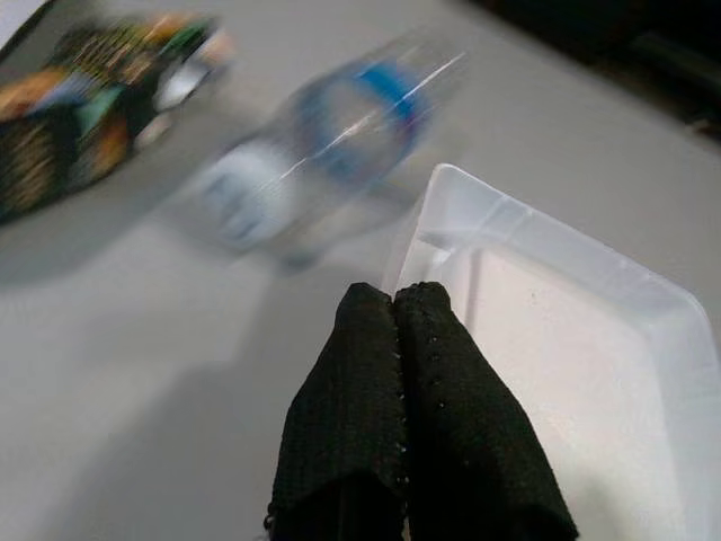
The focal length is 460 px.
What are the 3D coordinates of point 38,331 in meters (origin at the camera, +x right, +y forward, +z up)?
(-0.095, 0.136, -0.018)

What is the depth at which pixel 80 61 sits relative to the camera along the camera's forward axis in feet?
0.533

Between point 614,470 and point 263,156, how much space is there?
0.143m

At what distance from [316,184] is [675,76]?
1136 mm

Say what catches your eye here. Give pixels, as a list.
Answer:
- clear plastic tray [562, 371]

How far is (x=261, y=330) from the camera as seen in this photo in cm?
16.5

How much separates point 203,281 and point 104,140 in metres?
0.059

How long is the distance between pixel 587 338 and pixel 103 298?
0.159 m

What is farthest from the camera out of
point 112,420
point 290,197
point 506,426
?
point 290,197

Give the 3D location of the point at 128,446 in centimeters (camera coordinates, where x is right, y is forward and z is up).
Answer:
(-6.3, 12.6, -4.9)

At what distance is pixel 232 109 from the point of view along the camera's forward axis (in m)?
0.214

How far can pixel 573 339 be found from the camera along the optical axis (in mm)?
146

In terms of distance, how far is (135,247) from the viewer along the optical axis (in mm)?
165

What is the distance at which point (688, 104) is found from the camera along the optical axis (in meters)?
0.926

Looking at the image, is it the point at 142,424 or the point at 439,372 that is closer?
the point at 439,372

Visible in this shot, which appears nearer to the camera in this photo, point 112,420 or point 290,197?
point 112,420

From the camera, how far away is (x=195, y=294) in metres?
0.163

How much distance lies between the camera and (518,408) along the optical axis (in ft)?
0.204
